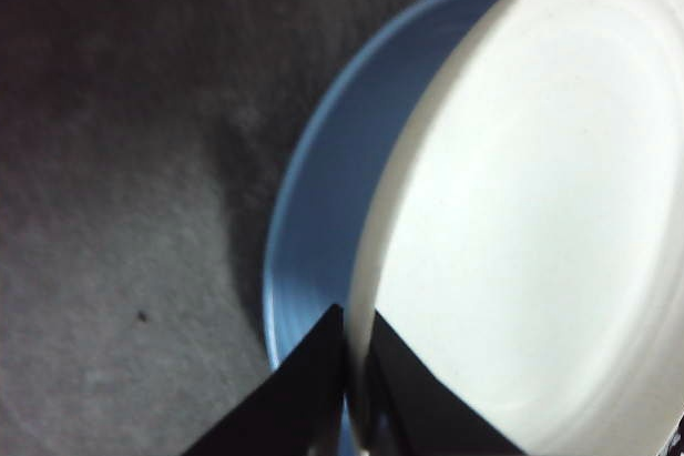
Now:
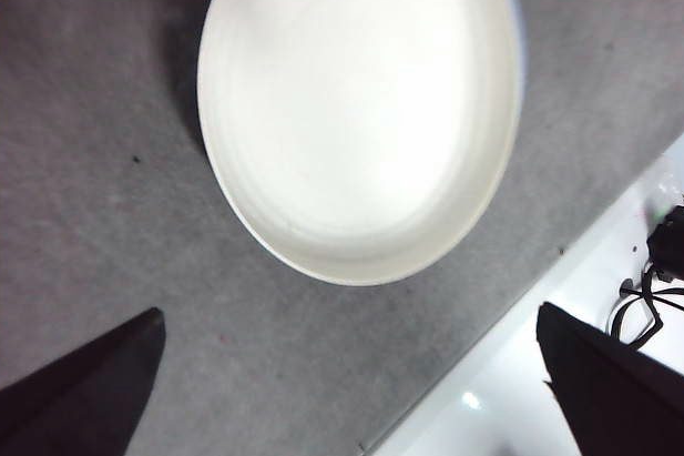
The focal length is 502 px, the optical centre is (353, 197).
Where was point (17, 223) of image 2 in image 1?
out of view
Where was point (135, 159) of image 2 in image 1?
[141, 316]
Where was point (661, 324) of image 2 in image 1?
out of view
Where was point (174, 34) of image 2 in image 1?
[239, 142]
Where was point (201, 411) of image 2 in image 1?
out of view
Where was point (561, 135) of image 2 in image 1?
hidden
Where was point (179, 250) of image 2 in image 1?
[174, 448]
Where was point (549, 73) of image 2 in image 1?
hidden
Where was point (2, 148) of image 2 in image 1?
out of view
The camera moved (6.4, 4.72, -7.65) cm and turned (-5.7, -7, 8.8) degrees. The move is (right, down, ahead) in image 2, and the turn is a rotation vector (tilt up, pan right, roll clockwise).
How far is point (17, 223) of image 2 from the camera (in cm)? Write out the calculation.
Match in image 1: out of view, so can't triangulate
Depth ≈ 22.4 cm
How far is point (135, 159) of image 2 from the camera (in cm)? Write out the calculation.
Match in image 1: (141, 316)
Lens distortion: small
Without the rotation = (141, 316) rotated by (5.7, 7, -8.8) degrees = (229, 285)
Parallax in y = 285 − 159 = 126 px
Pixels from centre = 285 − 197 = 88 px
Depth = (focal length × move down − pixels from centre × move ahead) ÷ parallax = (502 × 4.72 − 88 × (-7.65)) ÷ 126 = (2369.44 − (-673.2)) ÷ 126 = 3042.64 ÷ 126 = 24.1 cm
